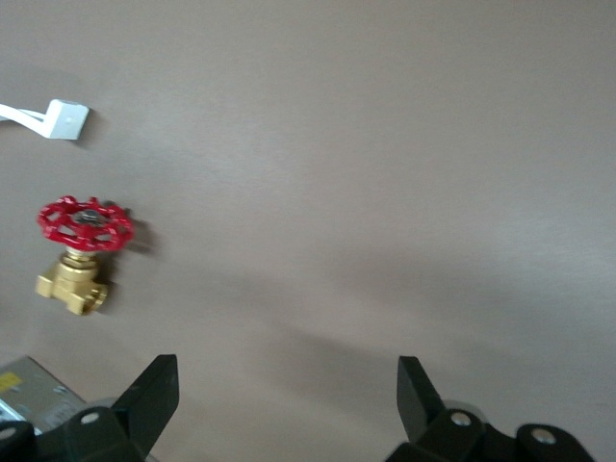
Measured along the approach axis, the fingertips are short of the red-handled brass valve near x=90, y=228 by 0.061 meters.
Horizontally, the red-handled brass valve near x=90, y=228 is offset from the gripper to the left.
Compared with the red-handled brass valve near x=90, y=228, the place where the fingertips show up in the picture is lower.
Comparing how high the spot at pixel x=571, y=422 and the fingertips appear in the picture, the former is lower.
